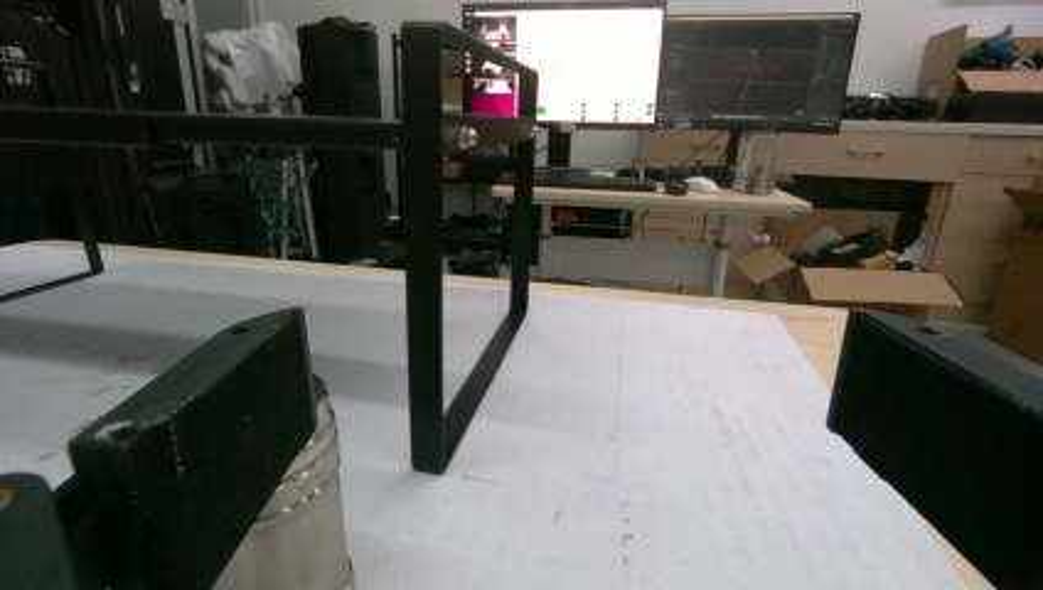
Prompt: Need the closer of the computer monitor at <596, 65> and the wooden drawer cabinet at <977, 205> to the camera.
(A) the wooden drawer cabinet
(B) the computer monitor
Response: B

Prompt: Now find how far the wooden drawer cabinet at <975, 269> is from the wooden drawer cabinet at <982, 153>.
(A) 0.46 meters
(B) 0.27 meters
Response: A

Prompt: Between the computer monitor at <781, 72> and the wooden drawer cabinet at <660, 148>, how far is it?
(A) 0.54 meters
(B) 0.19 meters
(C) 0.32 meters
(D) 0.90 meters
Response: D

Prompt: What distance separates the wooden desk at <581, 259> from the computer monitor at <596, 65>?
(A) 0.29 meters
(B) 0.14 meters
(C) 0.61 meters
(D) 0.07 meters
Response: C

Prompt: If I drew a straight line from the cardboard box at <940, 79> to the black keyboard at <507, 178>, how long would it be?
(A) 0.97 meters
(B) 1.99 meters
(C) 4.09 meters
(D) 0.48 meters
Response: B

